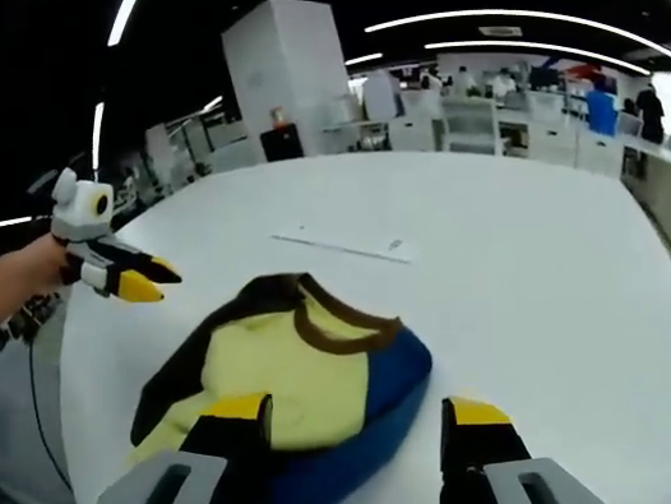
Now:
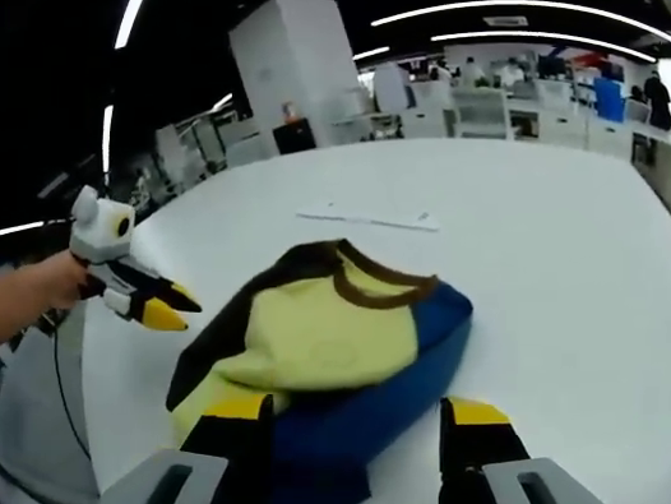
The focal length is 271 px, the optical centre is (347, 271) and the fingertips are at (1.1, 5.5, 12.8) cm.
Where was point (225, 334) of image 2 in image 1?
[181, 374]
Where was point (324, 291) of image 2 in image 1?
[284, 329]
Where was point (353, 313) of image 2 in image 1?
[311, 357]
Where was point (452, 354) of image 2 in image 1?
[407, 412]
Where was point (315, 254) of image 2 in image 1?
[276, 288]
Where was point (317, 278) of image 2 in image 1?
[278, 313]
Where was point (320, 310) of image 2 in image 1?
[278, 351]
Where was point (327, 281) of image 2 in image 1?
[287, 317]
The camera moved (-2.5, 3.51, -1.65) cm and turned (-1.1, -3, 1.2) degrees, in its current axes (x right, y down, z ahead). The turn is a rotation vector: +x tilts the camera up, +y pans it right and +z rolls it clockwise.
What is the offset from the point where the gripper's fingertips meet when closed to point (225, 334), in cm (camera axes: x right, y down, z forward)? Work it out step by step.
Match in image 1: (181, 374)
Lens distortion: too large to triangulate
Depth by eye ≈ 24.3 cm
Right of the camera ≈ -12.1 cm
Down from the camera ≈ 6.3 cm
Offset = (right, down, depth) - fingertips = (-12.1, 6.3, 24.3) - (1.1, 5.5, 12.8) = (-13.2, 0.8, 11.5) cm
Between the fingers? no
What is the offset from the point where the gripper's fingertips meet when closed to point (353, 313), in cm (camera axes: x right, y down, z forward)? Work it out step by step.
Match in image 1: (311, 357)
Lens distortion: too large to triangulate
Depth by eye ≈ 25.3 cm
Right of the camera = (x - centre x) × depth / focal length = (353 - 347) × 25.3 / 271 = 0.6 cm
Down from the camera = (y - centre y) × depth / focal length = (313 - 271) × 25.3 / 271 = 3.9 cm
Offset = (right, down, depth) - fingertips = (0.6, 3.9, 25.3) - (1.1, 5.5, 12.8) = (-0.5, -1.6, 12.5) cm
Between the fingers? no
